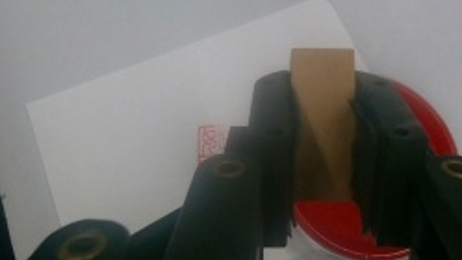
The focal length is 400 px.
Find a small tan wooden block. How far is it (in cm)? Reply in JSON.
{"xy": [321, 65], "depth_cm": 9.6}
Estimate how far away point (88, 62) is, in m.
0.180
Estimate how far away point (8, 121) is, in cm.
16.7
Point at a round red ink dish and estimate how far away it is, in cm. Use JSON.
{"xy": [327, 220], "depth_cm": 15.3}
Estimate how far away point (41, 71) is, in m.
0.177
